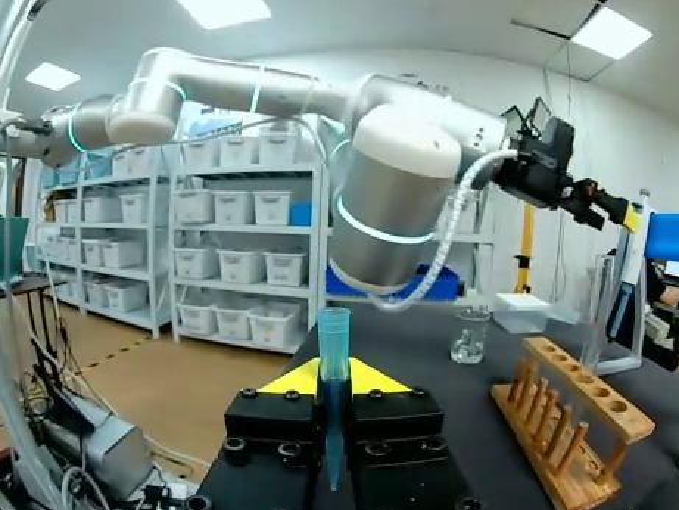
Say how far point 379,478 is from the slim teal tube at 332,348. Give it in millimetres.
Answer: 49 millimetres
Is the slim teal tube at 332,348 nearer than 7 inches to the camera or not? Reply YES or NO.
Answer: YES
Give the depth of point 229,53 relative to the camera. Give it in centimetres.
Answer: 243.4 centimetres
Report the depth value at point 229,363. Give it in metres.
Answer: 1.964 metres
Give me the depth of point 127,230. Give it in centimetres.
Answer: 259.5 centimetres
